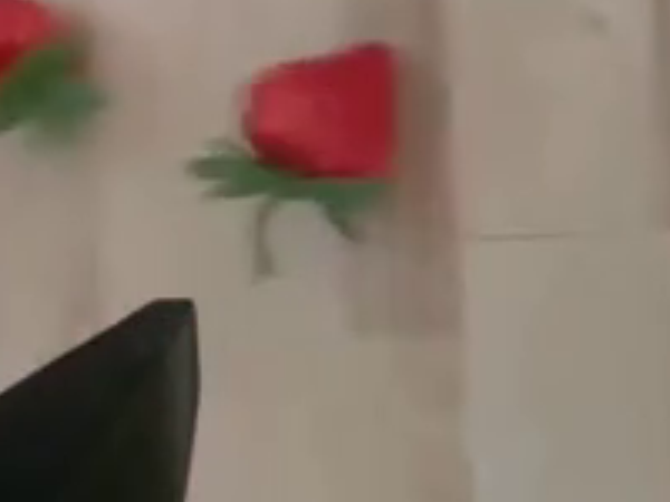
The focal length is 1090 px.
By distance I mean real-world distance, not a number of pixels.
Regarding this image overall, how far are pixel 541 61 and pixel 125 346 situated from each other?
154mm

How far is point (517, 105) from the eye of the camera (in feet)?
0.748

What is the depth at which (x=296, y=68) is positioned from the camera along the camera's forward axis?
225 millimetres

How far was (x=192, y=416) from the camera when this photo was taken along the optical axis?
0.105 meters

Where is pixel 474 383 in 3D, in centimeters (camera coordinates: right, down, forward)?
(3.0, 2.8, 23.7)

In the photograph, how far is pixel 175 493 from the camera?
0.327 ft

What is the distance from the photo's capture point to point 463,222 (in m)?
0.235

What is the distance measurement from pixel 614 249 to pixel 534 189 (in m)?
0.021

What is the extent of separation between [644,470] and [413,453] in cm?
5.0

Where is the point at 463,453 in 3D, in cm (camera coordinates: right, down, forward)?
(2.8, 4.4, 24.0)

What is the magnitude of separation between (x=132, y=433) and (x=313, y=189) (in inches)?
5.53

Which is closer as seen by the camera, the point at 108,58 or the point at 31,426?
the point at 31,426

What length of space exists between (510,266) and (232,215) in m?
0.069

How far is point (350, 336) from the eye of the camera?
0.249 metres

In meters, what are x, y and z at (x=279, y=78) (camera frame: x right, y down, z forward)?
(-0.012, -0.036, 0.225)

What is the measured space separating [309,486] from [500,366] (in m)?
0.055

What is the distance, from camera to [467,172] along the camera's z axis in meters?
0.234

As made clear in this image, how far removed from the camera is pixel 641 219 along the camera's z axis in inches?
8.63

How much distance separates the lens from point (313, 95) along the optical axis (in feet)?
0.722
